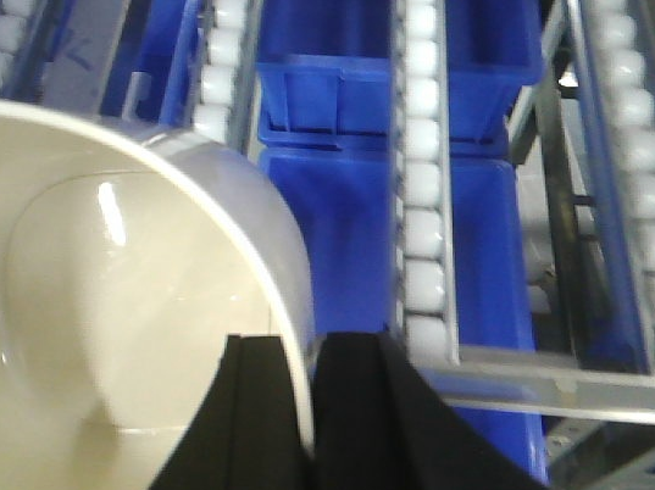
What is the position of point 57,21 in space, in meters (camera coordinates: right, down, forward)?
(-0.218, -0.181, 0.480)

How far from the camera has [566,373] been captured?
13.48 inches

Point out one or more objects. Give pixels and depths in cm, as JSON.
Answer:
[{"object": "white bin", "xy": [77, 344], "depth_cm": 17.5}]

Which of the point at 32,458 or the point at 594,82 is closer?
the point at 32,458

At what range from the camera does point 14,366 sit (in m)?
0.167

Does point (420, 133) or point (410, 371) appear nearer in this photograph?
point (410, 371)

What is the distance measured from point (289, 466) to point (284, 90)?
70.5cm

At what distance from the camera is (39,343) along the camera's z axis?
0.559 feet

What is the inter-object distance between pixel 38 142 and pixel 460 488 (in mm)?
119

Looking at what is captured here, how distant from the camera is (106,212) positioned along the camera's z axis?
171 mm

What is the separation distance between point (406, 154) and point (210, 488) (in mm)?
341

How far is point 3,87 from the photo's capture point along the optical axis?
429 millimetres

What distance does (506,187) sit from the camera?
0.784 m

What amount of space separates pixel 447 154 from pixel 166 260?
0.872 feet

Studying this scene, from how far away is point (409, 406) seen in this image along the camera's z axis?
3.57 inches

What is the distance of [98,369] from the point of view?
0.582ft

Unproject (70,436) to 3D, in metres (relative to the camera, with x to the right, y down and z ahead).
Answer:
(-0.070, 0.052, 0.169)
